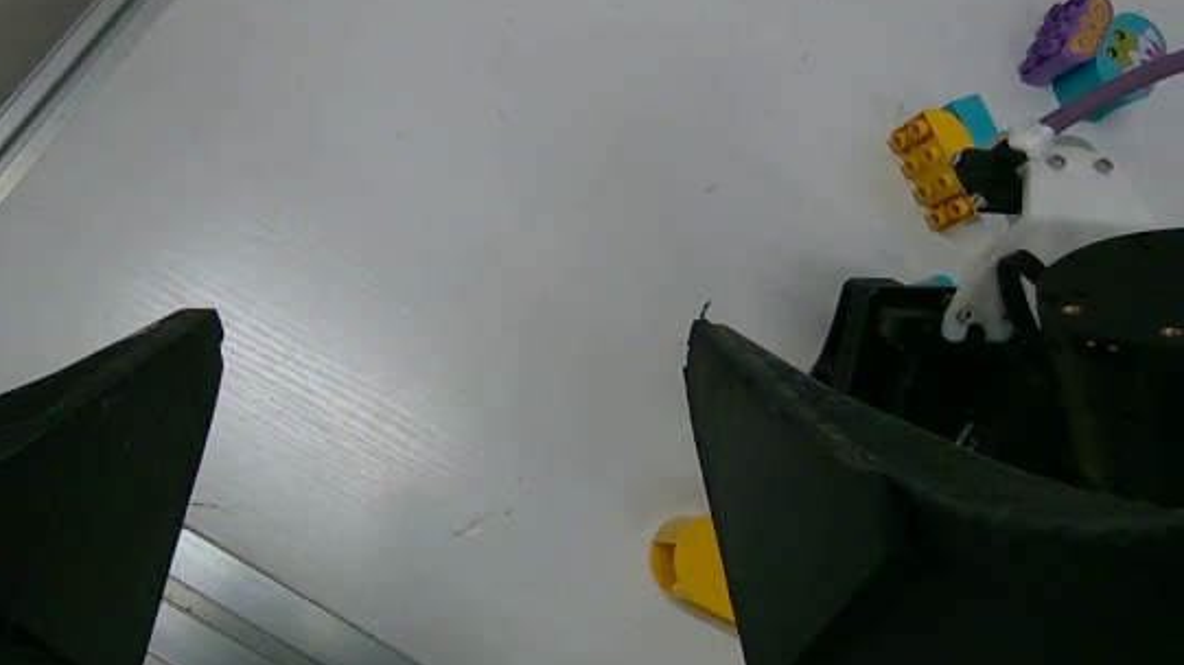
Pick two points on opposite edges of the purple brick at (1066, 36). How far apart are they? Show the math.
Physical size ~ 3.5 cm
Endpoints: (1043, 24), (1095, 51)
Size in pixels = sqrt((1095 - 1043)**2 + (51 - 24)**2) = 59 px
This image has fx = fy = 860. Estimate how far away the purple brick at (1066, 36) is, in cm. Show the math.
Distance from the camera = focal length * physical size / size in pixels = 860 * 3.5 / 59 = 51.0 cm
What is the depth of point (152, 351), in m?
0.122
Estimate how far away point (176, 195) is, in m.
0.409
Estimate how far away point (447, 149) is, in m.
0.438
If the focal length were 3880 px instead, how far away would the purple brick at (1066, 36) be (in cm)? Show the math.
Distance from the camera = focal length * physical size / size in pixels = 3880 * 3.5 / 59 = 230.2 cm
